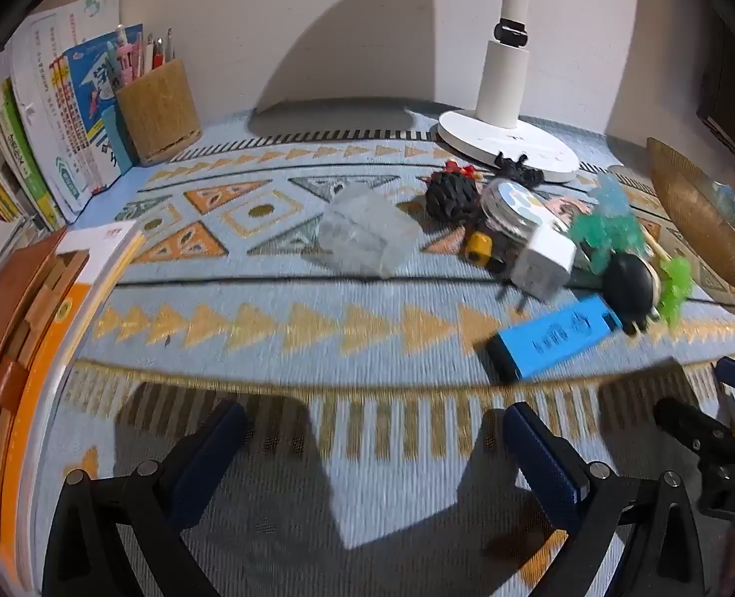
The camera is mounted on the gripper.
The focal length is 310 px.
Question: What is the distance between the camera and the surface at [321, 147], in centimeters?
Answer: roughly 26.1 cm

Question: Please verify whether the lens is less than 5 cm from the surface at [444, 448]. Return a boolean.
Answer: false

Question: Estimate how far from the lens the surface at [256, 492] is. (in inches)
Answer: roughly 3.6 in

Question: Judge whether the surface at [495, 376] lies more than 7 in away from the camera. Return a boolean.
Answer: false

